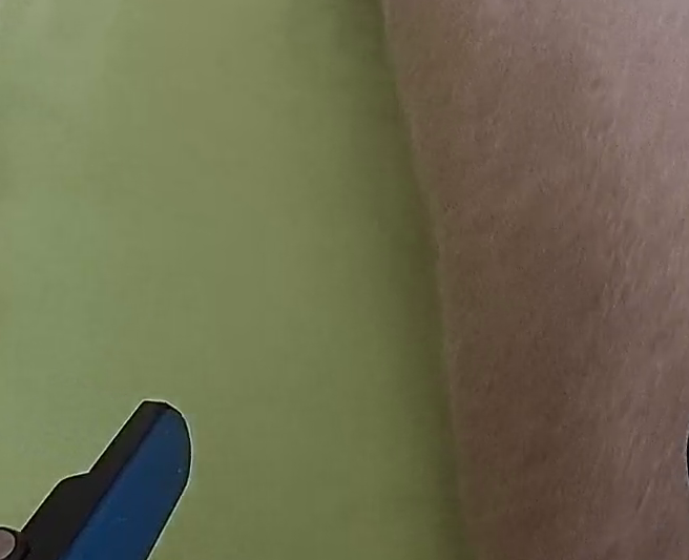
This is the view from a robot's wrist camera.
Tell me the distance from the viewpoint to the green sheet at (113, 204).
[a] 6.1 in [b] 9.9 in
b

How much depth separates the sweater at (681, 214) from point (66, 274)?
[a] 3.3 in [b] 2.0 in [c] 5.3 in [d] 8.5 in
a

Please report the distance between the lens and point (38, 484).
[a] 7.7 in [b] 15.4 in
a

Work out how far point (363, 18) is from the camera's viewpoint.
[a] 20.7 in [b] 11.4 in [c] 6.3 in
b

